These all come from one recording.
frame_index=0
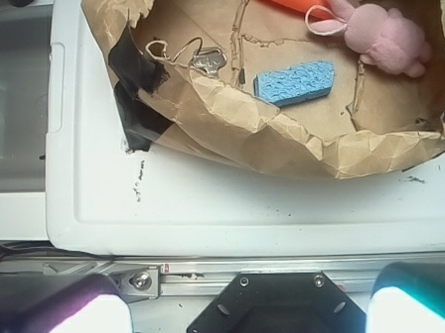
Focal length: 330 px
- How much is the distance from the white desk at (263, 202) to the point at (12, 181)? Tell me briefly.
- roughly 24.4 cm
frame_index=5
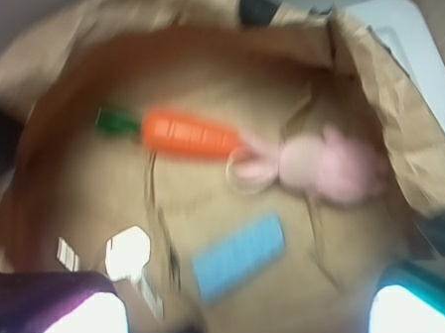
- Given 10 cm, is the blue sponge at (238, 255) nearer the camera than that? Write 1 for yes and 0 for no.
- 0
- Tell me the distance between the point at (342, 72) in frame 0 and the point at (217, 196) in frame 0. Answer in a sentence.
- I'd say 15.9 cm.
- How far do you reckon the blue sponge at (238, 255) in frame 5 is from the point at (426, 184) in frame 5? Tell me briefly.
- Roughly 12.7 cm.
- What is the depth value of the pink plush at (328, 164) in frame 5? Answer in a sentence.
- That's 20.3 cm.
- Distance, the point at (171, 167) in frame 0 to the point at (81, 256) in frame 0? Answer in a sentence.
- I get 11.7 cm.
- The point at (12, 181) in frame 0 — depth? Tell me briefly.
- Somewhere near 31.8 cm.
